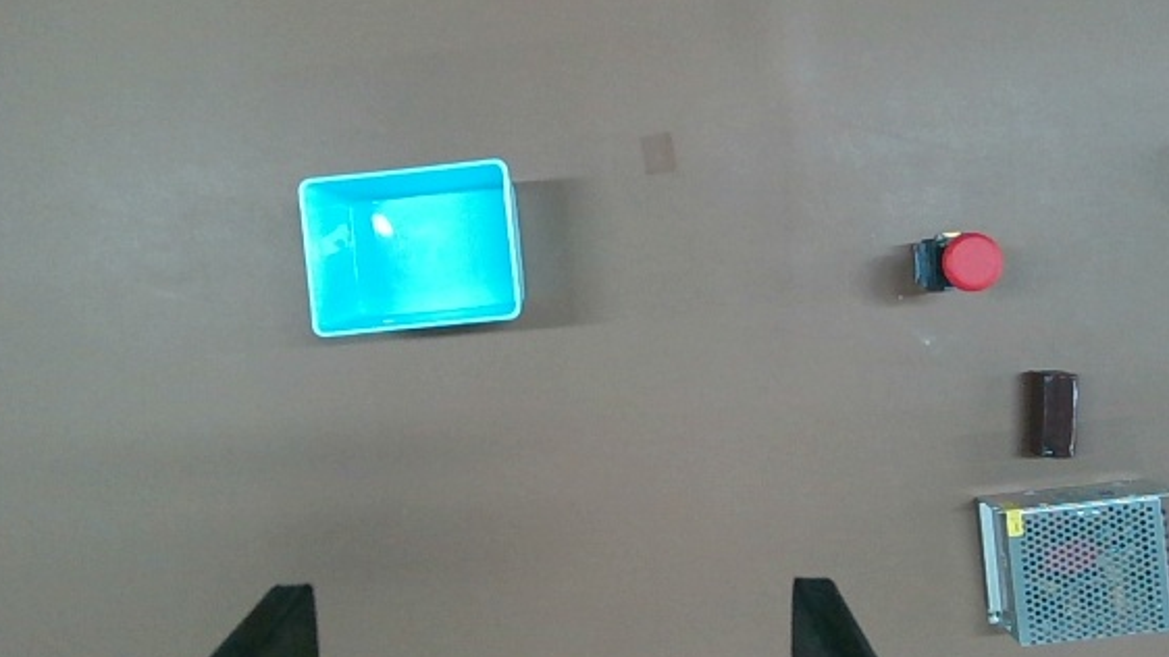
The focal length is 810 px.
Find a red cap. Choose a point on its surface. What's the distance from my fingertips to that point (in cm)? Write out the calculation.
Where the fingertips would meet: at (559, 600), depth ≈ 16.4 cm
Red cap: at (970, 260), depth ≈ 52.7 cm
Ahead = object depth − fingertip depth = 52.7 − 16.4 = 36.3 cm
Right of the fingertips ≈ 24.7 cm
Down from the fingertips ≈ -8.5 cm
Straight-line distance = √(ahead² + right² + down²) = √(36.3² + 24.7² + (-8.5)²) = 44.7 cm
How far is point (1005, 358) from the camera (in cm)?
59.9
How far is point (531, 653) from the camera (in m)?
0.617
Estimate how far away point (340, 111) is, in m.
0.613
